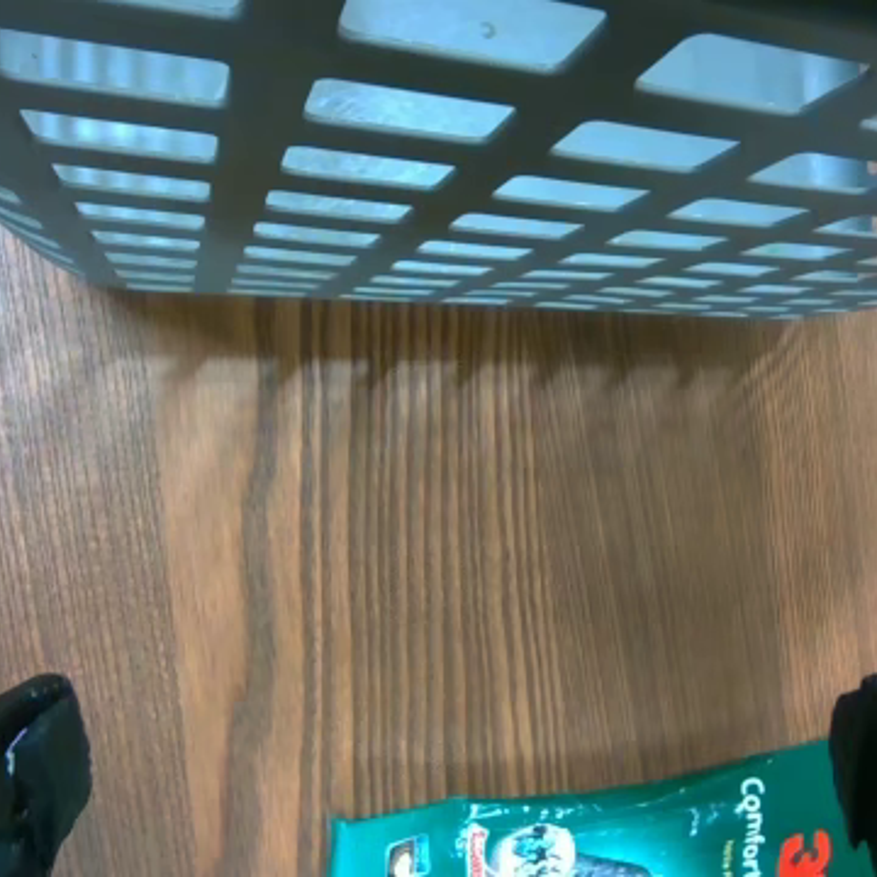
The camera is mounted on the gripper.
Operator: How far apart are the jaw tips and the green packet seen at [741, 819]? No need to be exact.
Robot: Estimated at 12 inches.
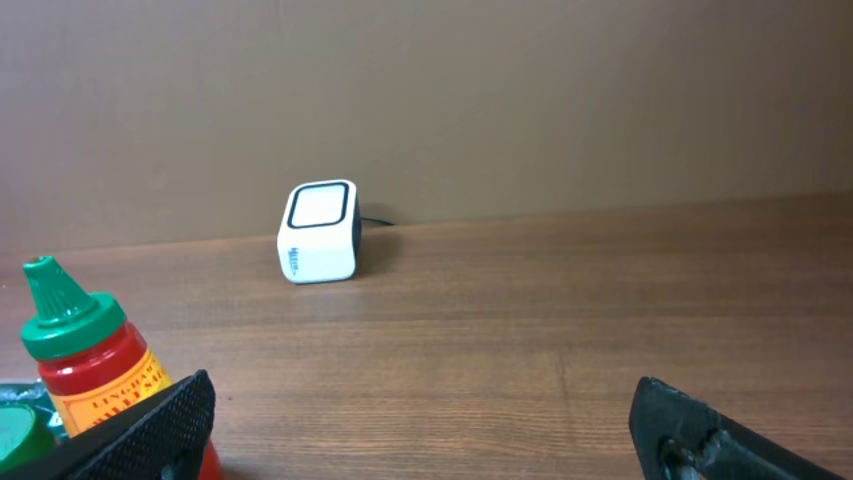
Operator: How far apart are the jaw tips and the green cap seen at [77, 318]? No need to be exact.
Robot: Estimated at 8 inches.
